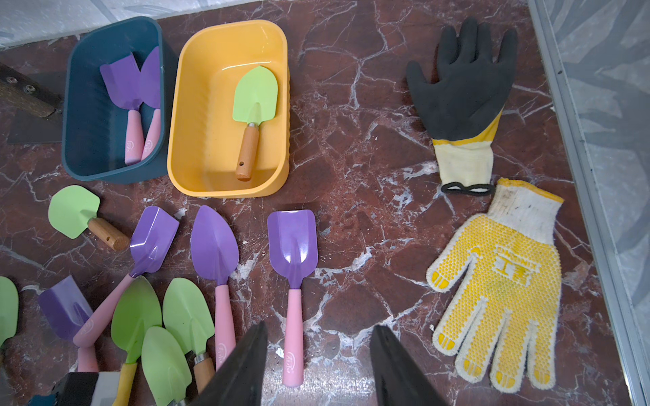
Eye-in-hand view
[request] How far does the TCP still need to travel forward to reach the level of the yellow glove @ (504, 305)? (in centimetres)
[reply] Close to 13.7cm.
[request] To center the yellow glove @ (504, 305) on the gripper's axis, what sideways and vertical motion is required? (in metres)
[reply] It's 0.227m to the right and 0.140m down.
